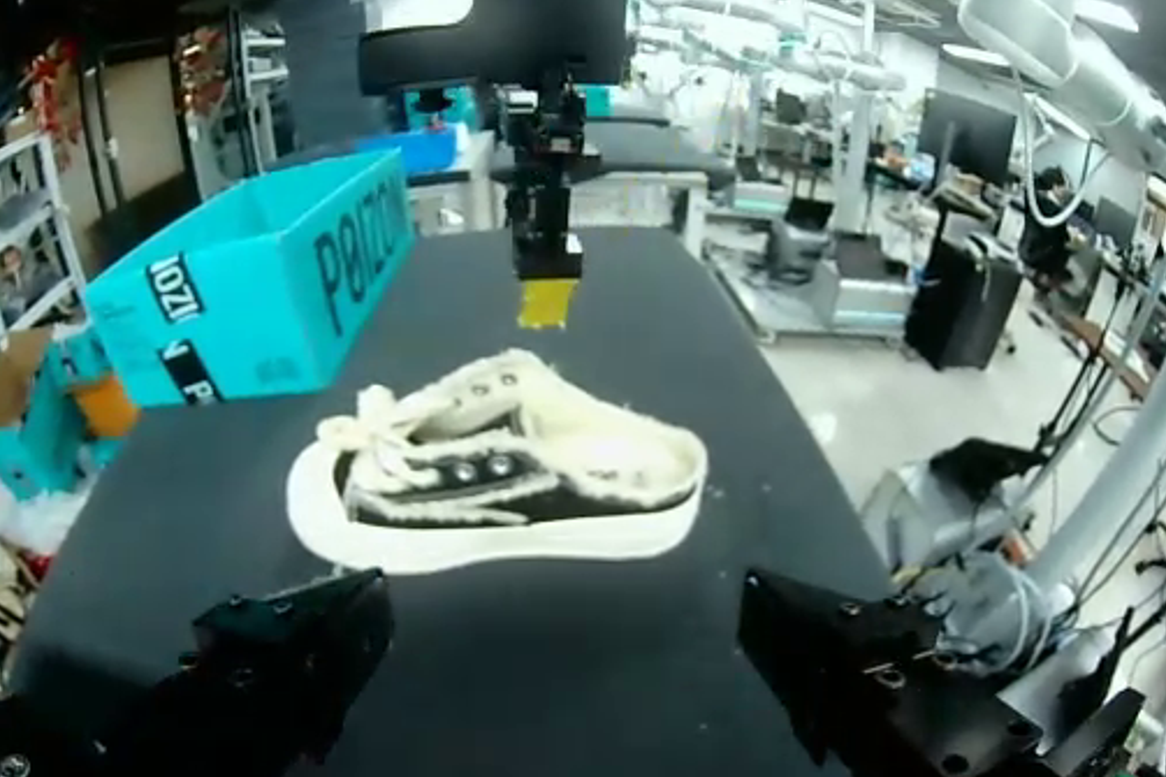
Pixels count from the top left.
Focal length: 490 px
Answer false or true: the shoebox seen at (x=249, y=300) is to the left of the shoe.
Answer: true
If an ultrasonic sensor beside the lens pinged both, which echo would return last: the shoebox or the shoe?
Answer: the shoebox
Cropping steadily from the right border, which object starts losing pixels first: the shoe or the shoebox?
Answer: the shoe
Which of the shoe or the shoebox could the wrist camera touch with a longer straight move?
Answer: the shoebox
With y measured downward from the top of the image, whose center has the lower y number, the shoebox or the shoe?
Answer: the shoebox
